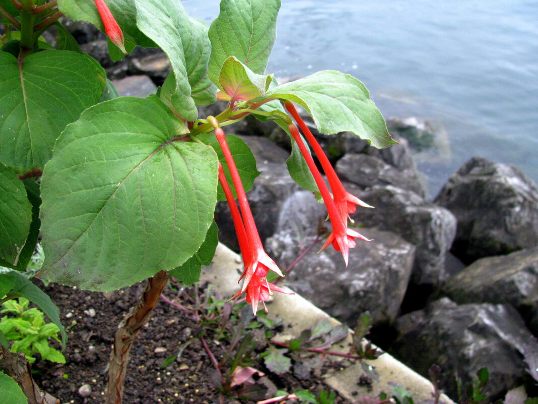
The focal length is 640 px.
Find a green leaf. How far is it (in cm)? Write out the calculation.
Pixel: (124, 196)
Endpoints: (70, 283), (172, 115)
Apparent size = √((172 - 70)² + (283 - 115)²) = 197 px
Actual size ≈ 10.0 cm
Distance = focal length × actual size / apparent size = 640 × 10.0 / 197 = 32.5 cm
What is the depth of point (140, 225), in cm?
32.7
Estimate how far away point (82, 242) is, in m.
0.32
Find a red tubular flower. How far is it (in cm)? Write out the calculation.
Pixel: (253, 237)
Endpoints: (219, 127), (261, 276)
Apparent size = √((261 - 219)² + (276 - 127)²) = 155 px
Actual size ≈ 8.5 cm
Distance = focal length × actual size / apparent size = 640 × 8.5 / 155 = 35.1 cm
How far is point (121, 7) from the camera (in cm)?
35.4
